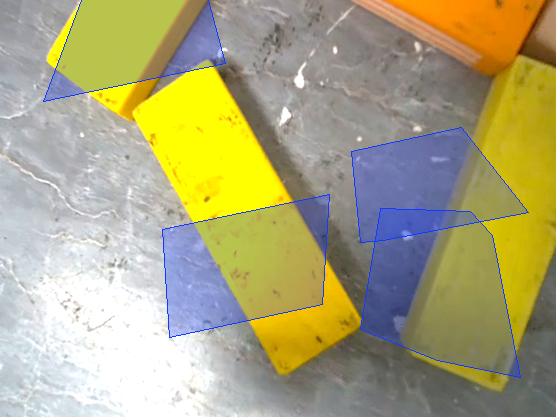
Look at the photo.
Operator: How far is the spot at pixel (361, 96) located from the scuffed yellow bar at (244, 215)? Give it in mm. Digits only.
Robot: 54
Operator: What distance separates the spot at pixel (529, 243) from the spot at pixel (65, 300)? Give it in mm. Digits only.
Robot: 151
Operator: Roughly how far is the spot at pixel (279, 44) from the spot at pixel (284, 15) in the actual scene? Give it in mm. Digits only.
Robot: 10
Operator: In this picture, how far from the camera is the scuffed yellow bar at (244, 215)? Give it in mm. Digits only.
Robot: 130
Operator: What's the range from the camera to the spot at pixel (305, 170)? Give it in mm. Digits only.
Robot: 143
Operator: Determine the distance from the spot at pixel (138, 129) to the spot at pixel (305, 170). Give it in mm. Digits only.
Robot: 60
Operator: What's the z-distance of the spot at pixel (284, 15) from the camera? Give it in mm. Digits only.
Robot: 144
